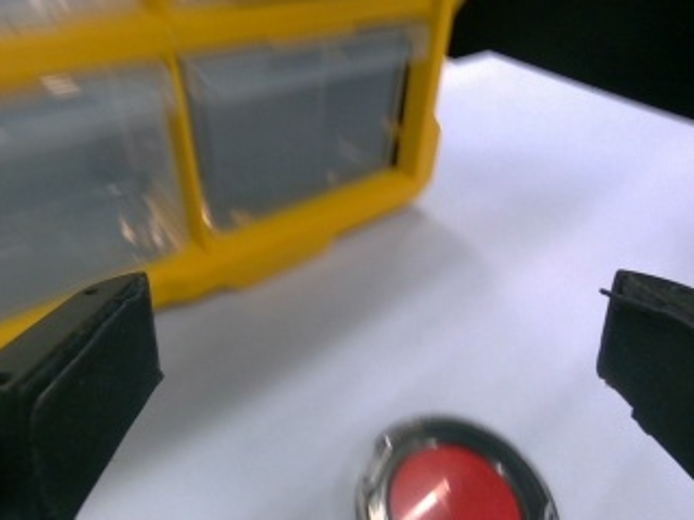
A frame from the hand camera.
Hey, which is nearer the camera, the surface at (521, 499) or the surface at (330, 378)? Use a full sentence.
Between the surface at (521, 499) and the surface at (330, 378), the one closer to the camera is the surface at (521, 499).
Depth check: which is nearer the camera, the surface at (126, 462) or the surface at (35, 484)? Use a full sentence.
Of the surface at (126, 462) and the surface at (35, 484), nearest the camera position is the surface at (35, 484).
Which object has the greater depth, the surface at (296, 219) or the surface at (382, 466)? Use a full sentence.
Of the two, the surface at (296, 219) and the surface at (382, 466), the farther is the surface at (296, 219).
